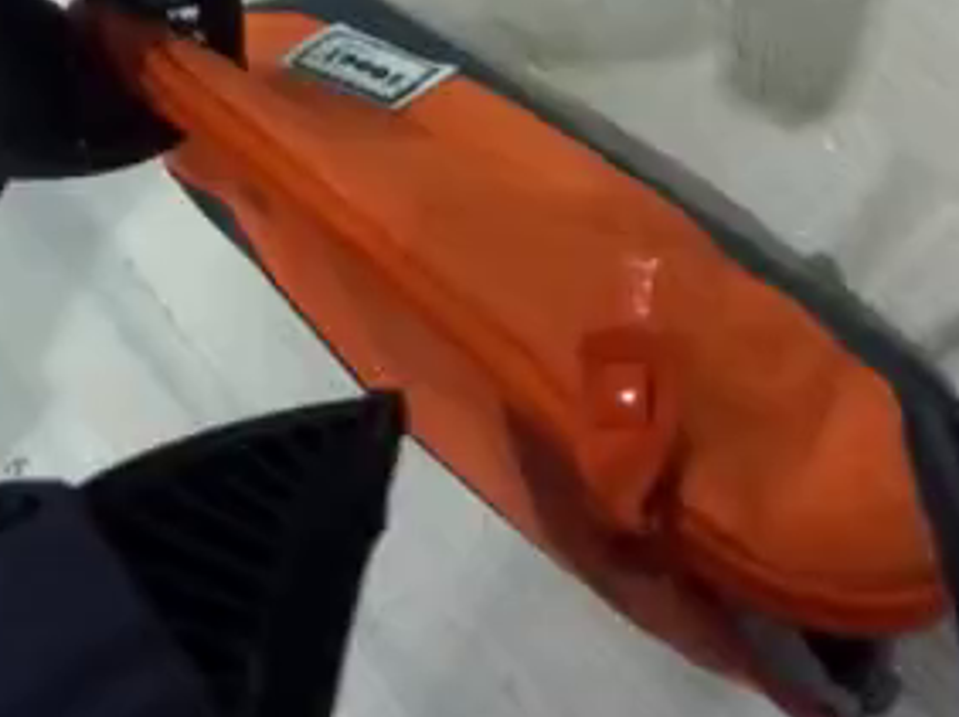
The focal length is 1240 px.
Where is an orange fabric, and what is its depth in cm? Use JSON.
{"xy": [647, 406], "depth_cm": 20.8}
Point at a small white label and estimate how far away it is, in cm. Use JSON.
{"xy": [345, 56], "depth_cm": 28.9}
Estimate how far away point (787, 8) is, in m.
0.29
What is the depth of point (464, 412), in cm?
24.7
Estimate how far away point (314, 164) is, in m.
0.23
